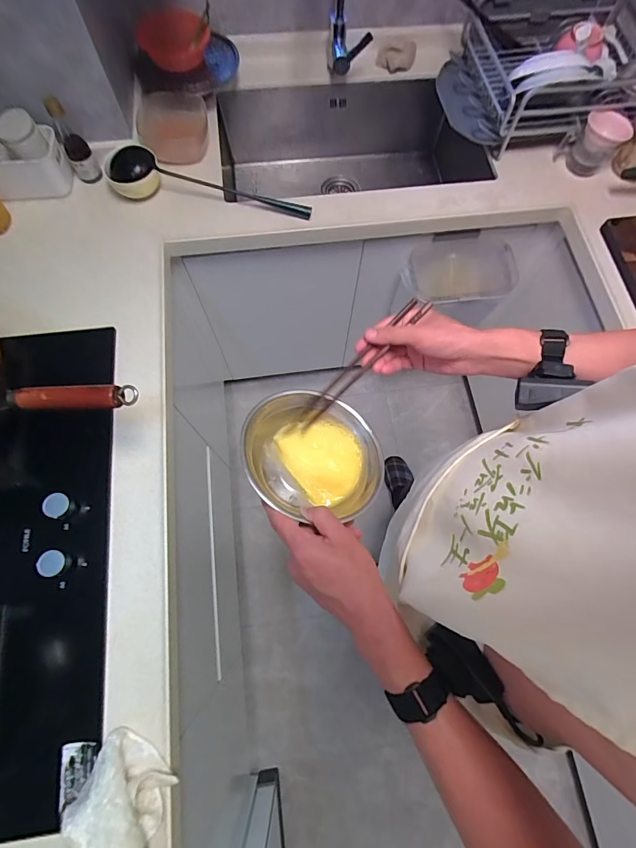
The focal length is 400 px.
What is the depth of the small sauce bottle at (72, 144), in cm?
84.2
